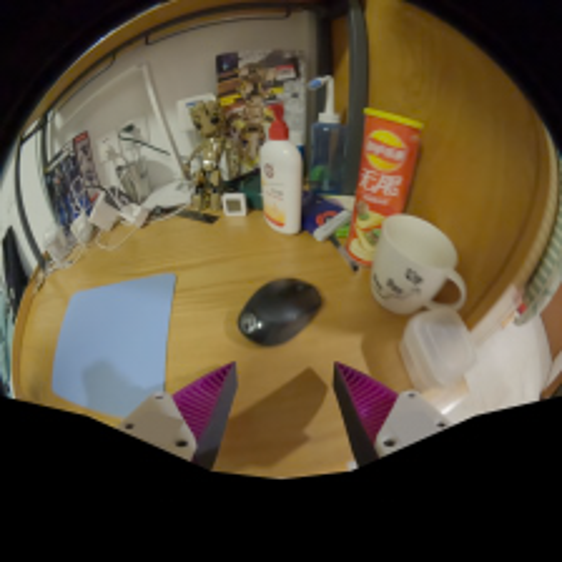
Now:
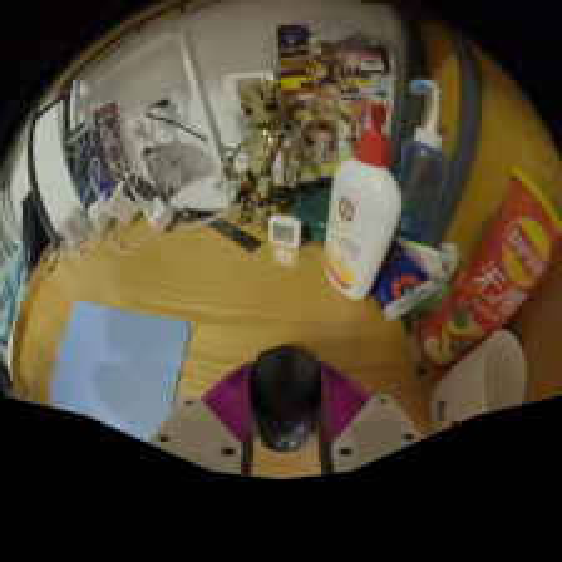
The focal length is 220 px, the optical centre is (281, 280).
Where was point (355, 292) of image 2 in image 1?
[289, 227]
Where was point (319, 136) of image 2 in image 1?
[252, 136]
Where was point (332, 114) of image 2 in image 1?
[259, 118]
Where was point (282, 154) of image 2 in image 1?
[225, 155]
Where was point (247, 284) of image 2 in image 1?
[212, 242]
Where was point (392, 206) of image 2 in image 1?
[296, 159]
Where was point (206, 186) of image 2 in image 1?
[170, 190]
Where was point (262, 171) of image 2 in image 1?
[212, 168]
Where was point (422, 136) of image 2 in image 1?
[324, 118]
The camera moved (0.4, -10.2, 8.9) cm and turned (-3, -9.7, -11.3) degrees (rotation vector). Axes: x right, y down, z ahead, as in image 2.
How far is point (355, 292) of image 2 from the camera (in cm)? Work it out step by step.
Match in image 1: (289, 227)
Lens distortion: small
With the camera's turn undone = (289, 227) rotated by (3, 9.7, 11.3) degrees = (339, 220)
Disparity in y = 220 - 292 = -72 px
Pixels from centre = 220 - 280 = -60 px
Depth = (focal length * move down - pixels from centre * move ahead) / disparity = (220 * (-10.2) - (-60) * 8.9) / (-72) = (-2244 - (-534)) / (-72) = -1710 / (-72) = 23.8 cm
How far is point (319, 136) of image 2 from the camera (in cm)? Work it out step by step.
Match in image 1: (252, 136)
Lens distortion: too large to triangulate
Estimated depth ~ 30.9 cm
